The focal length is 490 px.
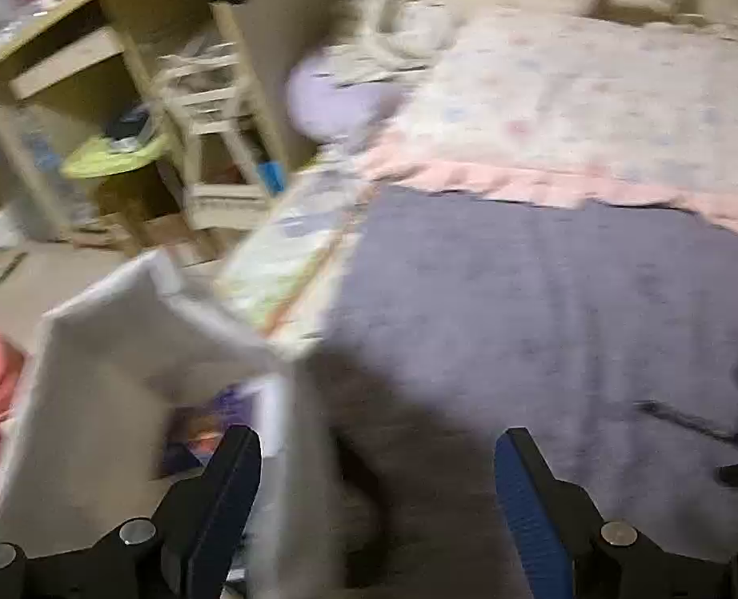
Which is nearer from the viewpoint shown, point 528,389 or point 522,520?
point 522,520

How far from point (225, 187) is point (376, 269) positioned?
0.51 metres

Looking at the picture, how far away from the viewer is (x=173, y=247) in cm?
114.7

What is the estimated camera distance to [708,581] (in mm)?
60

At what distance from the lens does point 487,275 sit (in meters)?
0.45

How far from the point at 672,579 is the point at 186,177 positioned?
0.97m

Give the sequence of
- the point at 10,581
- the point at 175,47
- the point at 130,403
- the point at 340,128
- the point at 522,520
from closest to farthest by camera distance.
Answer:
the point at 10,581 < the point at 522,520 < the point at 130,403 < the point at 340,128 < the point at 175,47

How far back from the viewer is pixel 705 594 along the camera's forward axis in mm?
58

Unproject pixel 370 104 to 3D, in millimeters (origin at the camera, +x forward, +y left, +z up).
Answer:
(621, -1, 259)

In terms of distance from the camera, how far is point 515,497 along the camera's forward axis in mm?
97

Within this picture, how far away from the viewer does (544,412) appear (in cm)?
33.6

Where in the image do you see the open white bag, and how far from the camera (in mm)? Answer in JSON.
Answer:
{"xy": [112, 372], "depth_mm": 338}

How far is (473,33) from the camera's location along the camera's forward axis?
0.62m

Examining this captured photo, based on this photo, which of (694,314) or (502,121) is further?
(502,121)

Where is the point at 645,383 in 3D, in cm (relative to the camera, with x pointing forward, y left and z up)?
(32.8, -20.9, -6.3)

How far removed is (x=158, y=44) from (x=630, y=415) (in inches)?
36.03

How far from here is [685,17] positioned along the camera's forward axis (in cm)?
55.4

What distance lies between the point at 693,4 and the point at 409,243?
2.159 feet
